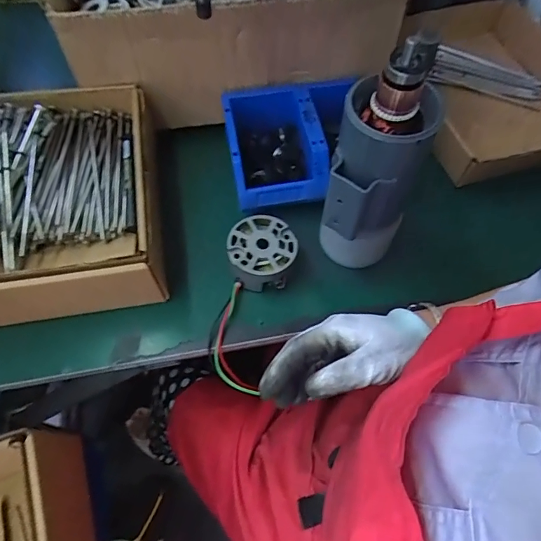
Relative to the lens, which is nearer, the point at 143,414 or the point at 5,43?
the point at 5,43

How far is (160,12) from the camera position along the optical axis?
0.452 metres

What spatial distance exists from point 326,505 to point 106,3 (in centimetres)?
60.7

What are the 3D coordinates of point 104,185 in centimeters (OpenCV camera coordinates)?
(-18.8, -9.7, 47.5)

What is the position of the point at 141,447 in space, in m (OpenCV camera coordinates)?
(-0.317, 0.436, 1.031)

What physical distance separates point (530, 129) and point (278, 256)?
1.606ft

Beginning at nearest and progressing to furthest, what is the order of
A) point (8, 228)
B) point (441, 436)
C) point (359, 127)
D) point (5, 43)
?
point (441, 436) < point (359, 127) < point (8, 228) < point (5, 43)

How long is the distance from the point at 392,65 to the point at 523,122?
0.471 metres

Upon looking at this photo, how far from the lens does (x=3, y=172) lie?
44.5 centimetres

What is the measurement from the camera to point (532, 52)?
0.650 m

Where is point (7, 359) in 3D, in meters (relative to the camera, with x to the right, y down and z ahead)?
(-0.289, 0.097, 0.460)

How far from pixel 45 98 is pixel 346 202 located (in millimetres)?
390

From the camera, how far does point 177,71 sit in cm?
51.8

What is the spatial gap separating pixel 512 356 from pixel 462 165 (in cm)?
35.1

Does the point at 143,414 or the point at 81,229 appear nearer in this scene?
the point at 81,229

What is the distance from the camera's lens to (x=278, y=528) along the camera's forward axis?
43.4cm

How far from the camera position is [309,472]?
424 millimetres

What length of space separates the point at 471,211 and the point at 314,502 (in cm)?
43.5

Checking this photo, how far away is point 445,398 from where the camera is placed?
0.848ft

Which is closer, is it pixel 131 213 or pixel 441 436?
pixel 441 436

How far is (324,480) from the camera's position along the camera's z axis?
16.04 inches

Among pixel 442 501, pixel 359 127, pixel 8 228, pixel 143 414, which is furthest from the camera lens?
pixel 143 414

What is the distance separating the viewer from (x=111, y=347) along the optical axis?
46.2 cm
